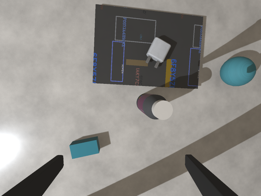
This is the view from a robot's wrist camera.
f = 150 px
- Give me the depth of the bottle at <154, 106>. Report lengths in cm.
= 22.1
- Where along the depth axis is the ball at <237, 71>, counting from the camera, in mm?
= 305
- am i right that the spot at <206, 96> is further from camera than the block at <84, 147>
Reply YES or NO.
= YES.
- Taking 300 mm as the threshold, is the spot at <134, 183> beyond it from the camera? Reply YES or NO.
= YES.
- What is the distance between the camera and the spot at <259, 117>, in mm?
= 384
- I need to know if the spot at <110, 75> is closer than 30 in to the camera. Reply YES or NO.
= YES.
